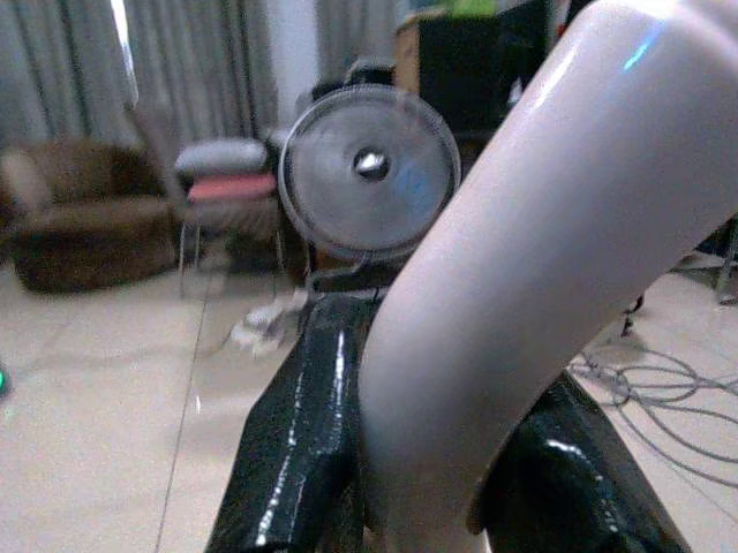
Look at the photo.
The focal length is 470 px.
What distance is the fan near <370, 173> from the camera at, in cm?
The depth of the fan near <370, 173> is 105.9 cm.
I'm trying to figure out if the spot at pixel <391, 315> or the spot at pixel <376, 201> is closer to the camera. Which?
Weighing the spot at pixel <391, 315> against the spot at pixel <376, 201> for camera distance, the nearer is the spot at pixel <391, 315>.
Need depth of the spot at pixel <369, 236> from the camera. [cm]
Seen from the camera, the spot at pixel <369, 236> lies at a depth of 107.0 cm.
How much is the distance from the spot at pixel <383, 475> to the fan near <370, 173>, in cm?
A straight line from the spot at pixel <383, 475> to the fan near <370, 173> would be 102.7 cm long.
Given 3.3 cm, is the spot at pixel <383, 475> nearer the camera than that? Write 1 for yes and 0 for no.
0
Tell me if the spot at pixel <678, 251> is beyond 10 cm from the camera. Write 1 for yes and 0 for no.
0
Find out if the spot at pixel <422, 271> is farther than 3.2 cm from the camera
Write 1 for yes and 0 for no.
1
